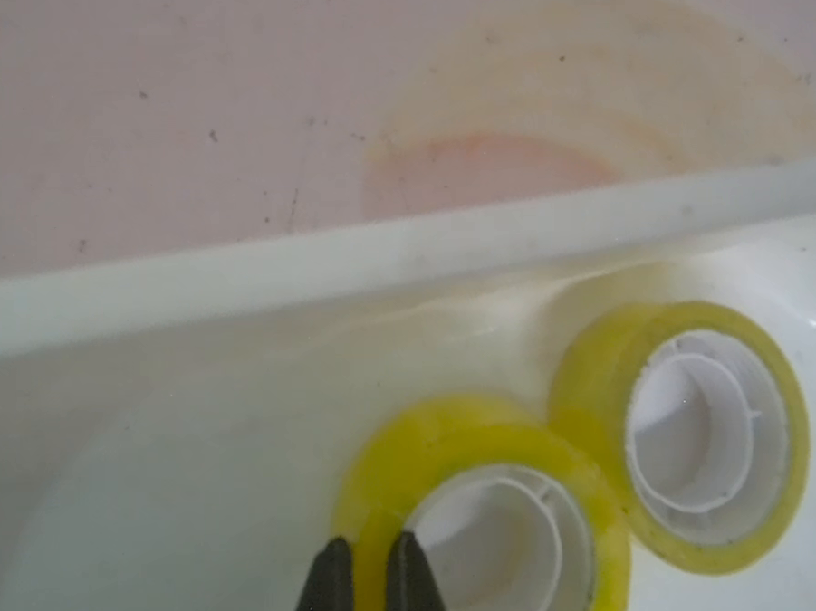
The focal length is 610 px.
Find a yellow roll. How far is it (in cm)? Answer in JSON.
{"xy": [465, 446], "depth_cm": 10.2}
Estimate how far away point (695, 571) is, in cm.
11.6
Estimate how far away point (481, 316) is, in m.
0.120
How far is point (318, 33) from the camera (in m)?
0.118
